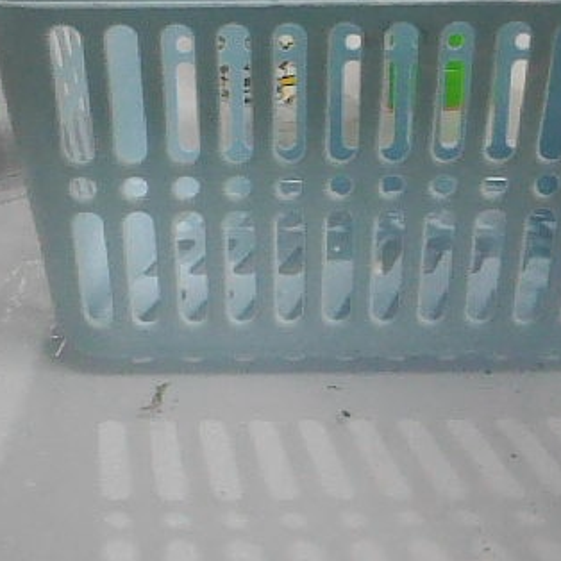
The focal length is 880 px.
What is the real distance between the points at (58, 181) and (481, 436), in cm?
18.6
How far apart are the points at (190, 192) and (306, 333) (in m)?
0.078
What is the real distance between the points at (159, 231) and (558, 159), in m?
0.150
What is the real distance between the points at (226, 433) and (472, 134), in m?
0.147
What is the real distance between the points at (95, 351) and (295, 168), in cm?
13.0
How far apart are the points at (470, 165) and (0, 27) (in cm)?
17.3
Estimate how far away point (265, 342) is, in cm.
35.8
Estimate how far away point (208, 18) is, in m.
0.295
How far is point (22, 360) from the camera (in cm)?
38.0
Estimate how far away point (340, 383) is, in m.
0.365
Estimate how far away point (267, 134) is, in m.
0.316
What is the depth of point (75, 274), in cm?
34.4
